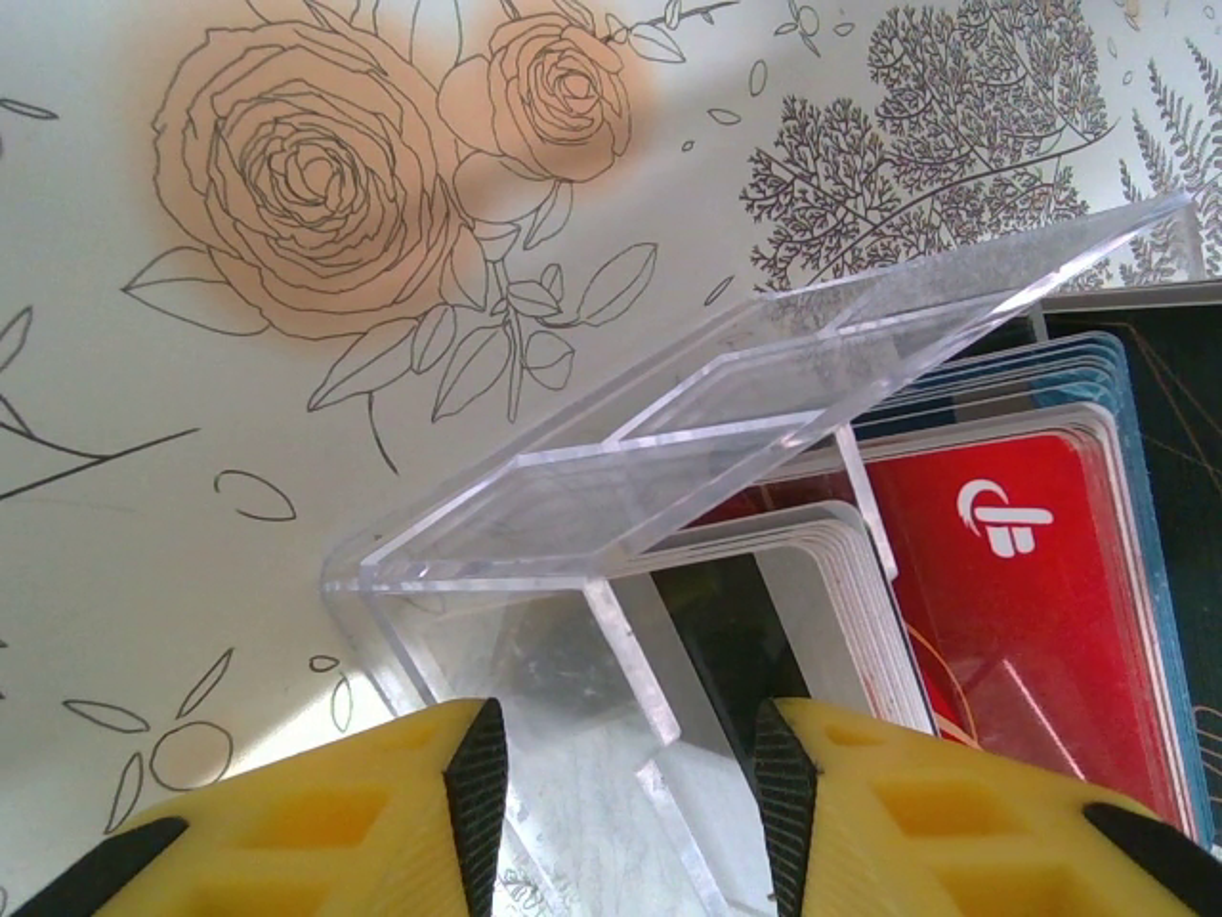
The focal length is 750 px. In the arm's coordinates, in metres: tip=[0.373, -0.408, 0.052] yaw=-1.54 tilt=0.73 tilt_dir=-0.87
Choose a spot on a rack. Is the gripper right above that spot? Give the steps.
Rack: pixel (764, 383)
Where the gripper would land: (631, 732)
Error right in the image ≈ 0.022 m
Error up in the image ≈ 0.044 m
Image right, in the arm's axes = (cos(yaw), sin(yaw)) = (cos(-1.54), sin(-1.54)) = (0.031, -1.000)
Image up, in the arm's axes = (-sin(yaw), cos(yaw)) = (1.000, 0.031)
Move = error right × image right + error up × image up = 0.022 × (0.031, -1.000) + 0.044 × (1.000, 0.031) = (0.045, -0.021) m
Goal = tip + move = (0.373, -0.408) + (0.045, -0.021) = (0.418, -0.429) m
Length of the move = √(0.045² + (-0.021)²) = 0.050 m
Lined up (within 0.02 m)? 0.050 ≥ 0.02, so no
